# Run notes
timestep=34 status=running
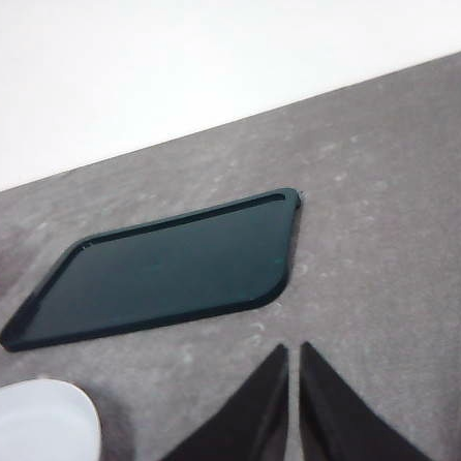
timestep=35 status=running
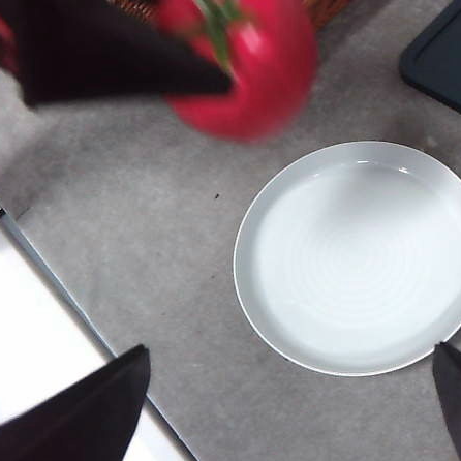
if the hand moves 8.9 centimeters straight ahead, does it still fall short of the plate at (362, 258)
yes
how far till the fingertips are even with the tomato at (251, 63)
Roughly 9.6 centimeters ahead of the tips.
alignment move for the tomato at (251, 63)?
Move 1.7 centimeters left and 7.3 centimeters up.
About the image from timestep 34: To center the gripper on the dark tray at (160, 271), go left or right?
Going by the photo, left.
